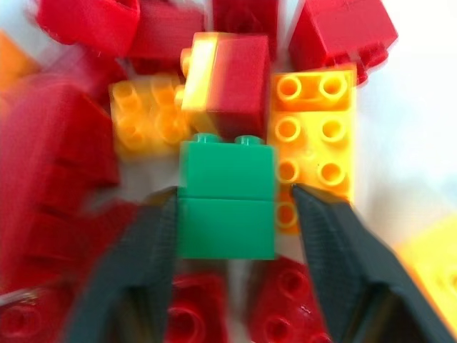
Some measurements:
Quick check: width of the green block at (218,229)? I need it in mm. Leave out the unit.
19
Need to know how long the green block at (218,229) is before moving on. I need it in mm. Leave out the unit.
31
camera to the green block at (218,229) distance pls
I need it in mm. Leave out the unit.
92
